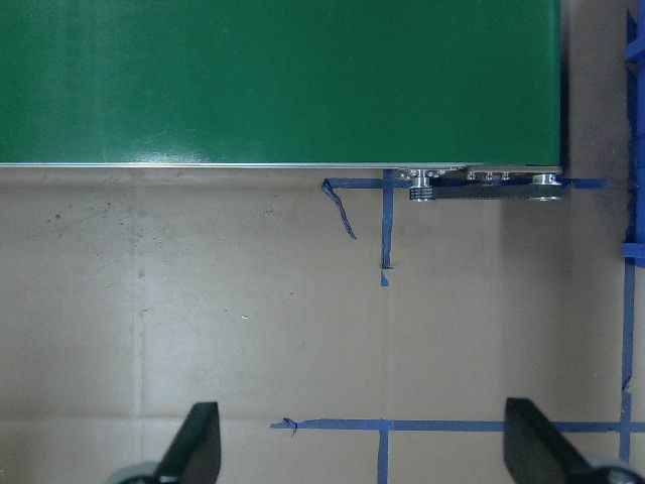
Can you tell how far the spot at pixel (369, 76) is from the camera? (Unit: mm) 392 millimetres
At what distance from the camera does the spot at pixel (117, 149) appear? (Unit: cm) 39.7 centimetres
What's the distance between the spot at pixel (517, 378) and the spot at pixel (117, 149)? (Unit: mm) 429 millimetres
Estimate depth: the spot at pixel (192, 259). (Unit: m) 0.468 metres
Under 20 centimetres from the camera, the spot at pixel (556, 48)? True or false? false
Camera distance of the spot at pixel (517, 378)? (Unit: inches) 18.3 inches
